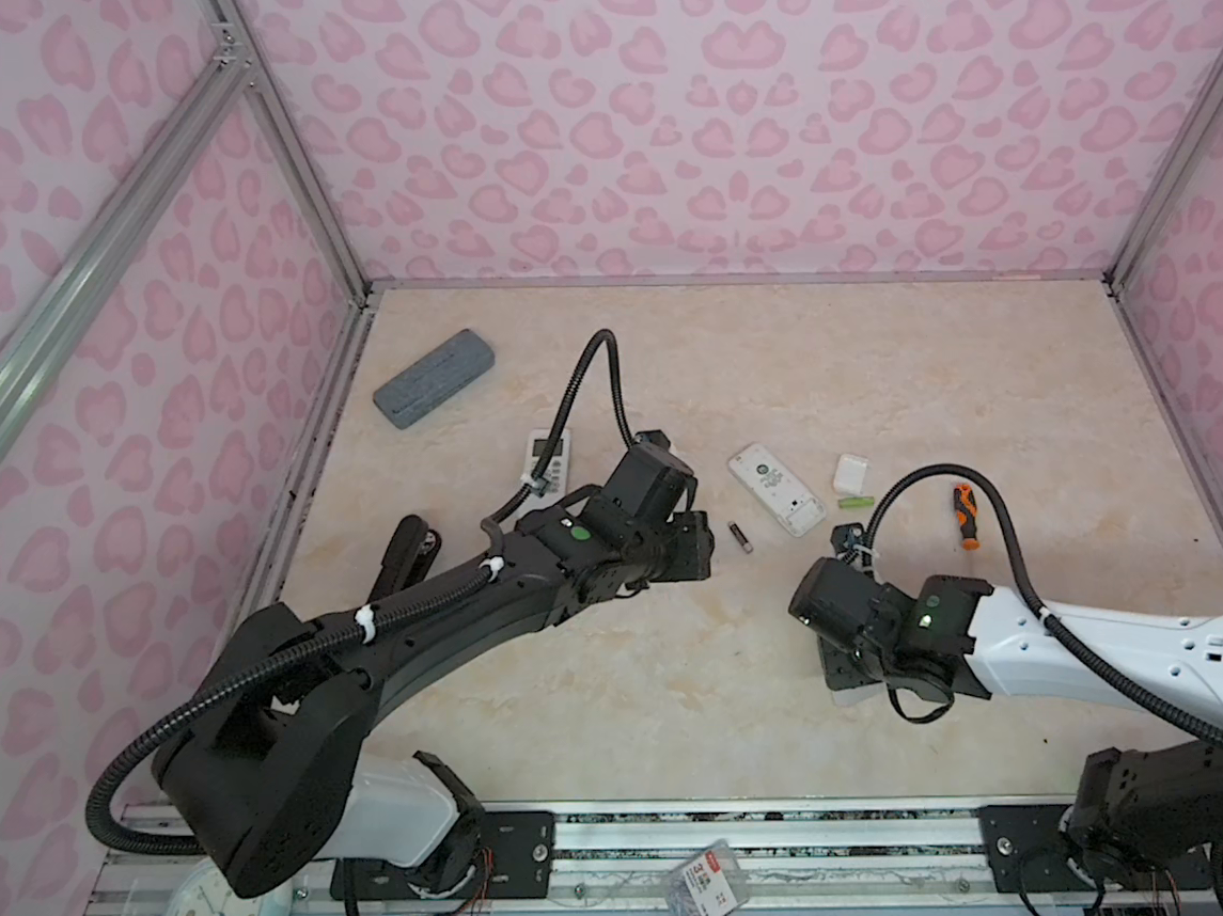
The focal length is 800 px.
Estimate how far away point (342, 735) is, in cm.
41.7
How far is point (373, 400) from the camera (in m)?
1.069
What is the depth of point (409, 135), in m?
1.064
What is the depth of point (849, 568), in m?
0.662
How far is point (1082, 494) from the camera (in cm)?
100.9
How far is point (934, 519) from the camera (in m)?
0.981
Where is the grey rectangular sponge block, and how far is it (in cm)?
(434, 378), 107.4 cm
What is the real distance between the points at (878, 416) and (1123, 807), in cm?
53.4
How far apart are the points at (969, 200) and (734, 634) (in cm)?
70.2
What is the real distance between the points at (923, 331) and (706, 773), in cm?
67.0
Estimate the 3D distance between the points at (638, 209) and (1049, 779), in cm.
85.2
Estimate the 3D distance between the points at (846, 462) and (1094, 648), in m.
0.516
